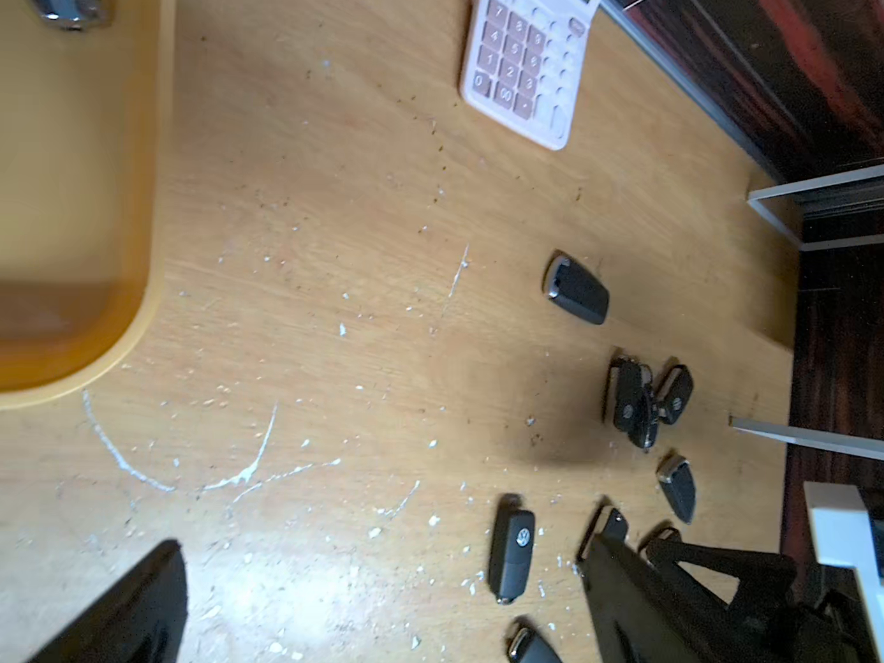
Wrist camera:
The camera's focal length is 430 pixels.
How should the gripper move laterally to back off from the black key fob at (x=533, y=658): to the right or to the left? Answer: Left.
Would the fingertips undershoot the level of the black key fob at (x=533, y=658) were the gripper moved 30 centimetres forward along its axis? Answer: Nope.
